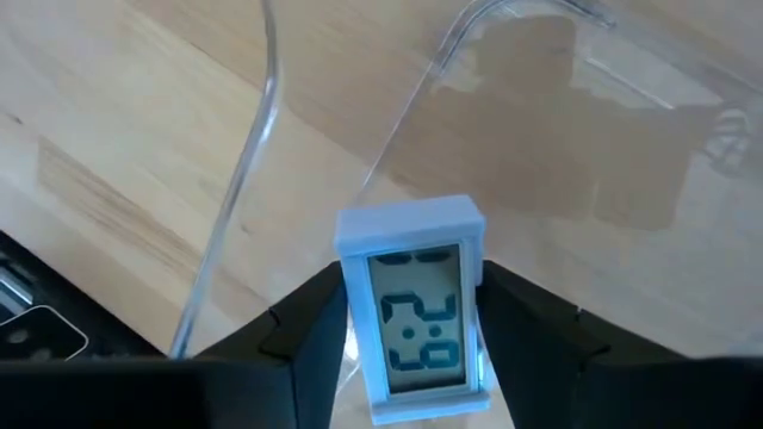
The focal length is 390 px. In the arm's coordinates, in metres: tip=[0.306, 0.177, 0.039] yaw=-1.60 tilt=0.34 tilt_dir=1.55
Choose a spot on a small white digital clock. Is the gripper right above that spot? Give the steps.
Small white digital clock: pixel (411, 310)
Going straight down, the gripper lands at: (417, 278)
Offset right in the image ≈ 0.001 m
Offset up in the image ≈ -0.004 m
Image right, in the arm's axes = (cos(yaw), sin(yaw)) = (cos(-1.60), sin(-1.60)) = (-0.029, -1.000)
Image up, in the arm's axes = (-sin(yaw), cos(yaw)) = (1.000, -0.029)
Move = offset right · image right + offset up · image up = 0.001 · (-0.029, -1.000) + (-0.004) · (1.000, -0.029) = (-0.004, -0.001) m
Goal = tip + move = (0.306, 0.177) + (-0.004, -0.001) = (0.302, 0.176) m
Distance to move = √((-0.004)² + (-0.001)²) = 0.004 m
Lined up (within 0.02 m)? 0.004 < 0.02, so yes
